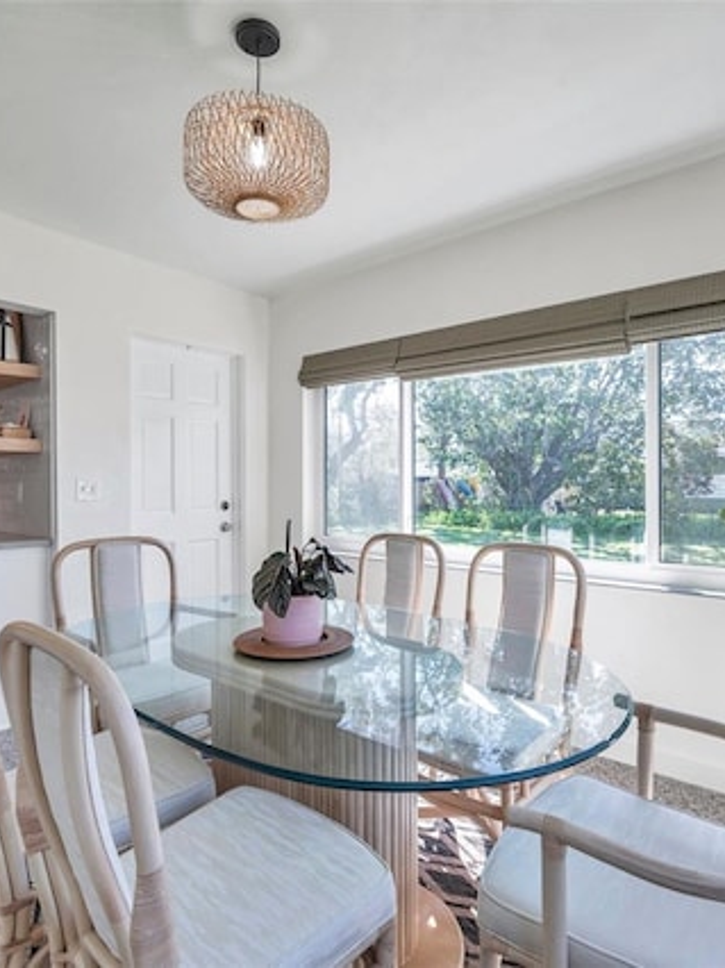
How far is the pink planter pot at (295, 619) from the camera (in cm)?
178.2
